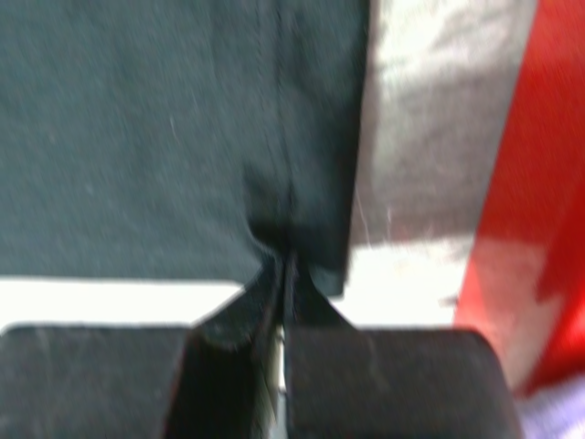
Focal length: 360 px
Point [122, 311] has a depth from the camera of 193 millimetres.
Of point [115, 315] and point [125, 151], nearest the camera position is point [125, 151].
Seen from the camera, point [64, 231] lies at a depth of 158 millimetres.
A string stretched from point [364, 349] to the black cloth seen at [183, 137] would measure 115 millimetres.
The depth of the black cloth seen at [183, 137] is 129 millimetres.
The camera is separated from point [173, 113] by 123 millimetres.
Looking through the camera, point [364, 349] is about 32 millimetres away.
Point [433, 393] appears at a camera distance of 30 millimetres.
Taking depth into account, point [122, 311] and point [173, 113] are 123 millimetres apart.
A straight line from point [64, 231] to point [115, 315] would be 60 millimetres long.
